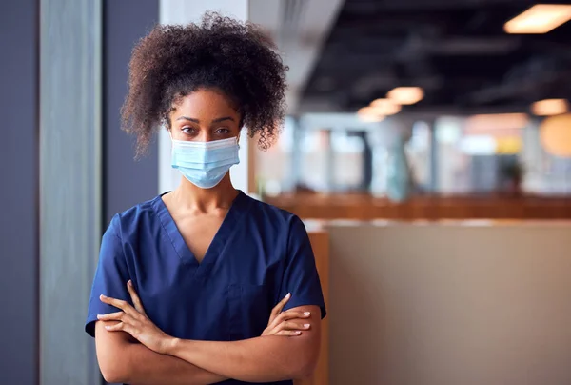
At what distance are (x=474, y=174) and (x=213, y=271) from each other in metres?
14.9

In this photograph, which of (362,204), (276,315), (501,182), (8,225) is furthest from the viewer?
(501,182)

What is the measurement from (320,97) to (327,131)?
328cm

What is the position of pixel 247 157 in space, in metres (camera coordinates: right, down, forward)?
(-0.13, -0.12, 2.10)

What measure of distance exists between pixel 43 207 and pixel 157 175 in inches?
14.1

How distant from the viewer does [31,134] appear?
6.31 feet

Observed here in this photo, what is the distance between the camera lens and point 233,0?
2.03 metres

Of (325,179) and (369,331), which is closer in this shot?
(369,331)

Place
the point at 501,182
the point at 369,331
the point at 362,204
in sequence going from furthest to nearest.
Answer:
the point at 501,182
the point at 362,204
the point at 369,331

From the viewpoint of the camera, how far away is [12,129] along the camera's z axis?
1910 millimetres

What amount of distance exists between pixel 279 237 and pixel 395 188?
14.3 feet

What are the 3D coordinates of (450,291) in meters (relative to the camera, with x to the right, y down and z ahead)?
(0.68, 0.40, 2.58)

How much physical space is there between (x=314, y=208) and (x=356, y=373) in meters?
2.70

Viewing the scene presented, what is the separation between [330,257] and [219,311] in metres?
1.29

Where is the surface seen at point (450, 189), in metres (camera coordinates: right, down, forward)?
(4.10, -0.08, 15.60)

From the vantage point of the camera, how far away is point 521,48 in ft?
23.1

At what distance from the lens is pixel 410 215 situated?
5.23 meters

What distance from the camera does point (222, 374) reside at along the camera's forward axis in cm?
125

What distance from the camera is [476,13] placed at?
5391mm

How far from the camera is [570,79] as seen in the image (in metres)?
8.77

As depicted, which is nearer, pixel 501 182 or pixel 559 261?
pixel 559 261

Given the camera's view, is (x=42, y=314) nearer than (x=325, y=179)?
Yes

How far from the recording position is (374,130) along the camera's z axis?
567 inches
